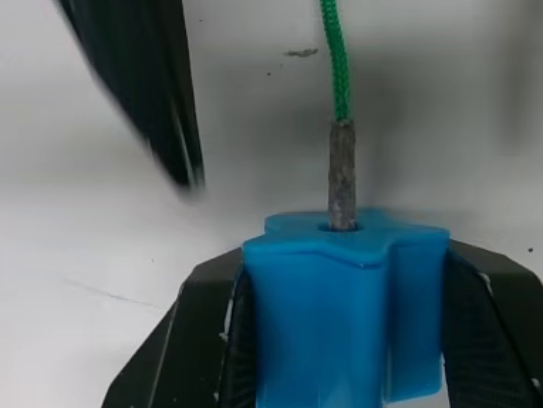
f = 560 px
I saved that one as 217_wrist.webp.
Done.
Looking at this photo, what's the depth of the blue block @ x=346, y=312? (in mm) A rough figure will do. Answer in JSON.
{"value_mm": 78}
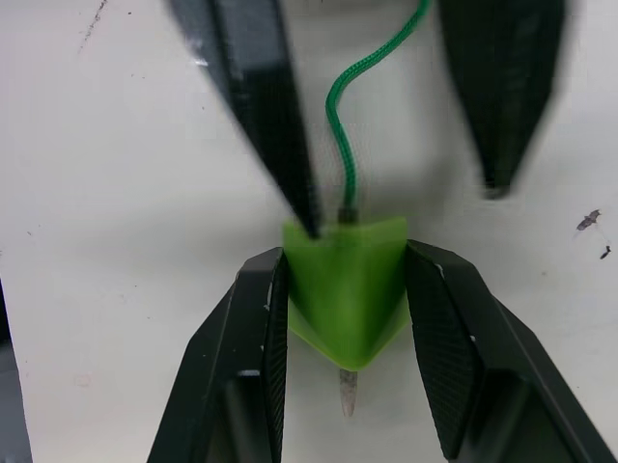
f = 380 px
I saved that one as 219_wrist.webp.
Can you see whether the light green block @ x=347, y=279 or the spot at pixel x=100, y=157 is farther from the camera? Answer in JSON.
{"value": "spot at pixel x=100, y=157"}
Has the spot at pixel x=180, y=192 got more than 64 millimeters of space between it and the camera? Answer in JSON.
{"value": true}
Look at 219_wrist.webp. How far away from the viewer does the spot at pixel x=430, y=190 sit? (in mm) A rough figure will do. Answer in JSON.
{"value_mm": 103}
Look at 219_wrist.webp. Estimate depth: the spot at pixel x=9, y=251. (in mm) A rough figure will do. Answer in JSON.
{"value_mm": 109}
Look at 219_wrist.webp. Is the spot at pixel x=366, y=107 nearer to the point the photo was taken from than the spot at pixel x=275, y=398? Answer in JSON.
{"value": false}
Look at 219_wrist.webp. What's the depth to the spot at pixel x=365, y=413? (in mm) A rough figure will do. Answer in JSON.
{"value_mm": 96}
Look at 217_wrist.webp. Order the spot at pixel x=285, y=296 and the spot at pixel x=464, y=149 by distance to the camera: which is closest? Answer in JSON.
{"value": "spot at pixel x=285, y=296"}
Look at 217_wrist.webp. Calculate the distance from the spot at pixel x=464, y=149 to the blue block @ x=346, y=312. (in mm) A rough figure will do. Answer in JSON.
{"value_mm": 45}
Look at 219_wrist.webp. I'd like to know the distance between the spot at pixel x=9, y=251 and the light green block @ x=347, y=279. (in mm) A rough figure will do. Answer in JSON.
{"value_mm": 100}
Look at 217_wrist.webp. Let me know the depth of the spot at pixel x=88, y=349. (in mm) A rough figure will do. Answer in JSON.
{"value_mm": 107}
